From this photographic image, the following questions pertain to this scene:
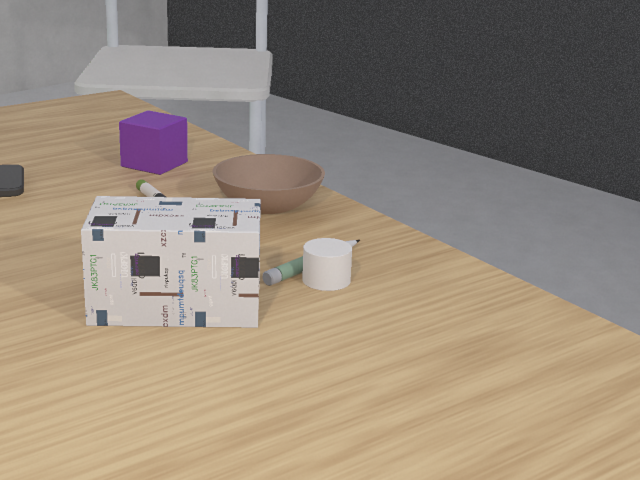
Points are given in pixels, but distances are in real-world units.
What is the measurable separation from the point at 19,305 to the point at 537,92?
2712 millimetres

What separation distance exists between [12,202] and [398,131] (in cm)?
283.2

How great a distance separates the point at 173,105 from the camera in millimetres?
3939

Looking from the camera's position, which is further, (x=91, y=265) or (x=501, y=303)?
(x=501, y=303)

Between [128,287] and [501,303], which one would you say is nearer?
[128,287]

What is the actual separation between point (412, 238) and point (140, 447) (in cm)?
37.9

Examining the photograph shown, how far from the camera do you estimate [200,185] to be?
1.03 meters

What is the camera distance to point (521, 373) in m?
0.71

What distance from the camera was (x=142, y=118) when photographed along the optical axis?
3.494 feet

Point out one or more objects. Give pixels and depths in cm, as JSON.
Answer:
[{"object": "cube", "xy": [153, 142], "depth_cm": 104.4}, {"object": "cylinder", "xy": [327, 264], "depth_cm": 81.2}]

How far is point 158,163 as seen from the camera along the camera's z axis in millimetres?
1050

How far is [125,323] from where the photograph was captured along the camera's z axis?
75.3 cm

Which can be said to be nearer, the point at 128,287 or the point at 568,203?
the point at 128,287

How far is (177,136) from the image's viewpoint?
1.07 meters

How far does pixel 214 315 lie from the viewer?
754 millimetres

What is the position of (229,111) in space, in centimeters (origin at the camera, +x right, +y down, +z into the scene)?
(-32.9, -46.8, 389.0)

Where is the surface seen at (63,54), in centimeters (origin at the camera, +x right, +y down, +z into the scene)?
(-99.5, -71.9, 414.3)

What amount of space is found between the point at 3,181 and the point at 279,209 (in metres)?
0.27
